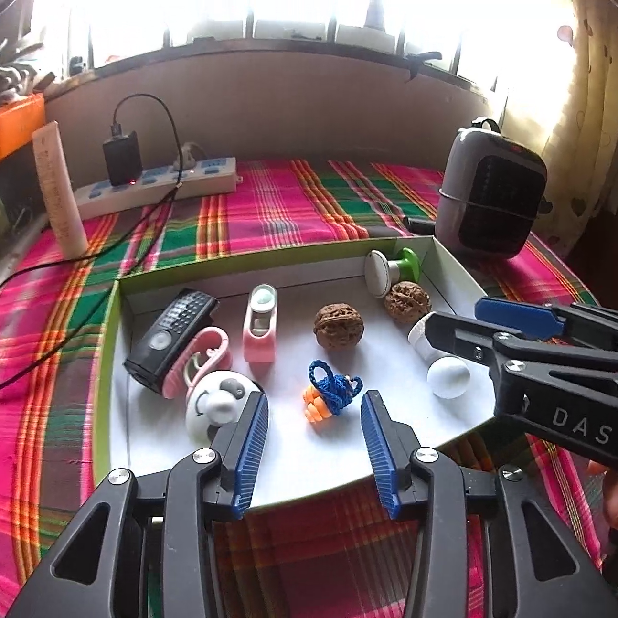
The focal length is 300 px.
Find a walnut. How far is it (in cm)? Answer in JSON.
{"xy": [338, 324], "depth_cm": 16.6}
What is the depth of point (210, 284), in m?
0.187
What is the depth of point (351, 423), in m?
0.151
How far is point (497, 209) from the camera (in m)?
0.225
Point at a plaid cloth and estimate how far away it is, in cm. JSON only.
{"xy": [325, 557], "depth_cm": 10.4}
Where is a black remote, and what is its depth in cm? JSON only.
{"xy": [153, 356], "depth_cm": 13.8}
